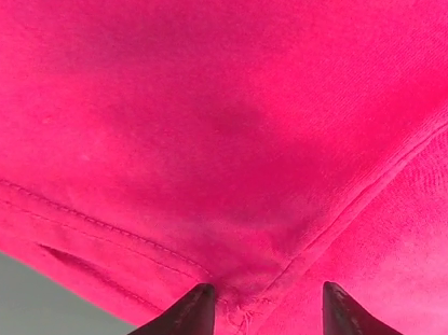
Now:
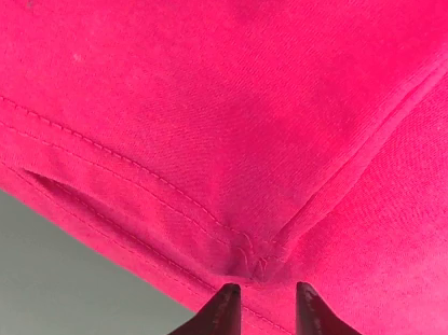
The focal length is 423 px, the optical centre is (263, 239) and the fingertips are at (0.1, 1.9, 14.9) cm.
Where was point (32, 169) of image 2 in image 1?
[44, 243]
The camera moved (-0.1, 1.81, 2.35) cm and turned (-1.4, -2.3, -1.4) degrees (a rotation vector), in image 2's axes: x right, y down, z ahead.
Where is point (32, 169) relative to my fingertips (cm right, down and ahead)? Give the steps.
Same point in image 1: (44, 243)
Lens distortion: small
Corrected for the turn = (44, 243) rotated by (1.4, 2.3, 1.4) degrees = (65, 228)
Disparity in y = 228 - 169 = 59 px
Pixels from centre = 228 - 239 = -11 px
Depth = (focal length × move down - pixels from centre × move ahead) / disparity = (423 × 1.81 - (-11) × 2.35) / 59 = (765.63 - (-25.85)) / 59 = 791.48 / 59 = 13.4 cm
Right of the camera = (x - centre x) × depth / focal length = (32 - 263) × 13.4 / 423 = -7.3 cm
Down from the camera = (y - centre y) × depth / focal length = (169 - 239) × 13.4 / 423 = -2.2 cm
From the fingertips = (right, down, depth) - fingertips = (-7.3, -2.2, 13.4) - (0.1, 1.9, 14.9) = (-7.4, -4.1, -1.5) cm
Between the fingers? no
